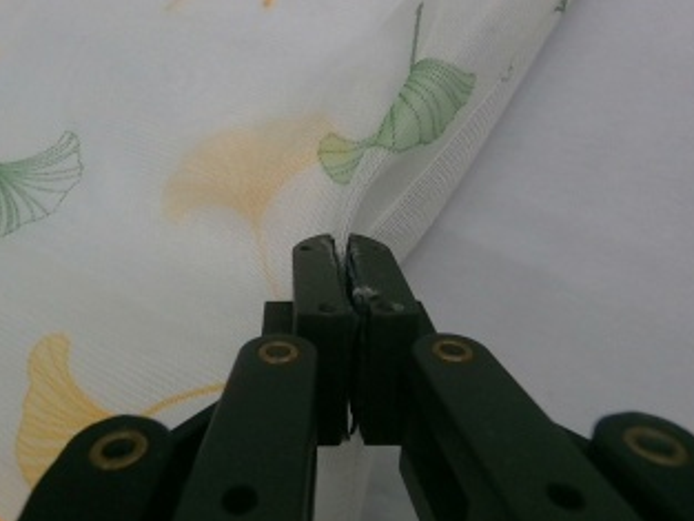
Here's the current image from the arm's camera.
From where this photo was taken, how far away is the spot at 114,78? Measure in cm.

17.0 centimeters

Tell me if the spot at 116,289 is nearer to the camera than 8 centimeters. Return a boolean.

false

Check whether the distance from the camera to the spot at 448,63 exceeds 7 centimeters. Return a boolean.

true

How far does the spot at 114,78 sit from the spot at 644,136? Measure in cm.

17.3 centimeters

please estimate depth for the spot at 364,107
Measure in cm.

15.3 centimeters

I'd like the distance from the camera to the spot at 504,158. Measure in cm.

13.9 centimeters

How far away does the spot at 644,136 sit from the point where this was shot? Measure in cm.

14.0 centimeters

